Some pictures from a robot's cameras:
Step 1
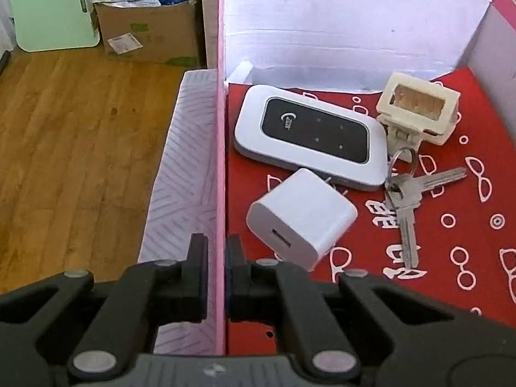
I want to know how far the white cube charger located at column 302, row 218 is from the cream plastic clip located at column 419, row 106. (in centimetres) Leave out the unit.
12
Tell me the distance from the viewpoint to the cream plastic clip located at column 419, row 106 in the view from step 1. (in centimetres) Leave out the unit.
24
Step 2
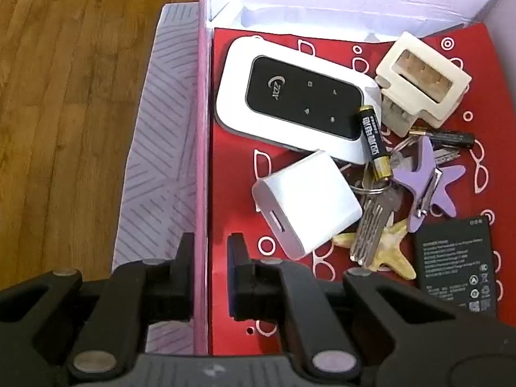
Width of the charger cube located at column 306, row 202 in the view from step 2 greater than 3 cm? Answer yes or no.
Yes.
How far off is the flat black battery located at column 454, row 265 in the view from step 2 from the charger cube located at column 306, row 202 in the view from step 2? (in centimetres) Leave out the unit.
10
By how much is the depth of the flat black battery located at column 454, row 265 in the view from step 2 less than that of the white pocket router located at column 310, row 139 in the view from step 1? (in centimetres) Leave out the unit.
5
